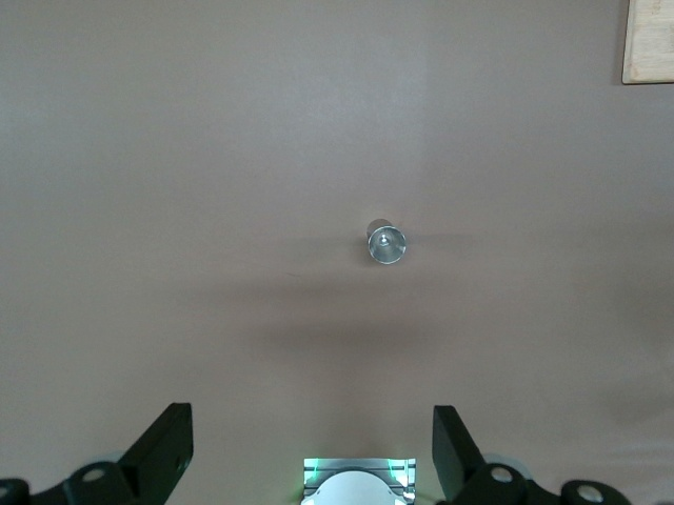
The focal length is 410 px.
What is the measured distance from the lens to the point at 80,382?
2.247 feet

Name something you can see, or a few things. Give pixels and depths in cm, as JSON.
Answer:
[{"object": "jigger", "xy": [387, 244], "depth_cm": 58.7}]

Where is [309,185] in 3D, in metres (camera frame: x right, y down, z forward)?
(-0.047, -0.107, 0.614)

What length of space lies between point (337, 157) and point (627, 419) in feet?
2.191

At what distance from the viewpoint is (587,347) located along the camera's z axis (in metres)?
0.674

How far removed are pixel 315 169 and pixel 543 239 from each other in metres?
0.370

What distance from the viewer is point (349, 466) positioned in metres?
0.725

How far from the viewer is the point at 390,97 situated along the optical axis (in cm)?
58.5

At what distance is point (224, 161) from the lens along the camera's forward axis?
606 millimetres

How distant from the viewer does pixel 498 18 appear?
561mm

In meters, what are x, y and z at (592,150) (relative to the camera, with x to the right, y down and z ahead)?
(0.375, -0.158, 0.602)

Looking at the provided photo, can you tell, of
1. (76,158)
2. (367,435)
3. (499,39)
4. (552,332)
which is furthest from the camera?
(367,435)

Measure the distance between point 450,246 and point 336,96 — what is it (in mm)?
283

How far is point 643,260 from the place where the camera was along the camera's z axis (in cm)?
64.0

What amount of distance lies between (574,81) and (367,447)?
670 mm

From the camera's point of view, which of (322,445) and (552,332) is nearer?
(552,332)

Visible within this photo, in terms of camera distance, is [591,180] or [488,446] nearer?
[591,180]

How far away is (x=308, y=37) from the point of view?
56.7 cm
